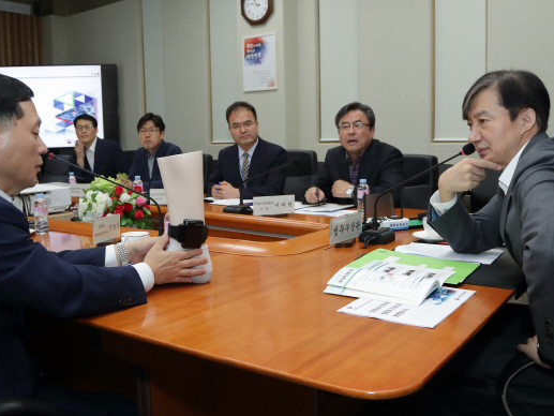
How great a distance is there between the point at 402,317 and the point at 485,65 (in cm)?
342

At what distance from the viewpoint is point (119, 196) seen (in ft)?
8.53

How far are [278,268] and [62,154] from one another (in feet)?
17.2

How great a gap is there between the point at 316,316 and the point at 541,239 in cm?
54

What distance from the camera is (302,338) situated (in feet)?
3.61

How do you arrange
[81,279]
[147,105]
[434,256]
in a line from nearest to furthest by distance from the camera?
1. [81,279]
2. [434,256]
3. [147,105]

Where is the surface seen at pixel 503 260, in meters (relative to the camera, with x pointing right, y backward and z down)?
(0.75, -1.78, 0.17)

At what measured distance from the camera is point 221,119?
5.79 m

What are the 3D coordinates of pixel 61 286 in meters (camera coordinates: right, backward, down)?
(-0.46, -1.14, 0.17)

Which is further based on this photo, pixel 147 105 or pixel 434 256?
pixel 147 105

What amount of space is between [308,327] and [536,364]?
0.53 meters

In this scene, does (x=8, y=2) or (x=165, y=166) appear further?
(x=8, y=2)

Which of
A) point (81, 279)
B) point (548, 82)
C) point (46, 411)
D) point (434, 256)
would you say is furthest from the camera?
point (548, 82)

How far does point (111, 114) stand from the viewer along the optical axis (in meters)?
6.69

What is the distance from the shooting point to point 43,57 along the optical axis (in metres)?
7.32

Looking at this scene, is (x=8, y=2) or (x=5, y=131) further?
(x=8, y=2)

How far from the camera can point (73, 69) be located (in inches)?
255

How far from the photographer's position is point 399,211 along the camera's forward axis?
2.90 meters

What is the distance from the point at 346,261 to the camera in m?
1.79

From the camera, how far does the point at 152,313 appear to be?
50.2 inches

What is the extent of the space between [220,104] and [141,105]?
4.32 feet

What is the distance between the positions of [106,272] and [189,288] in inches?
10.7

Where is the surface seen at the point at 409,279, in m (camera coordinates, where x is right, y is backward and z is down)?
(0.35, -1.41, 0.19)
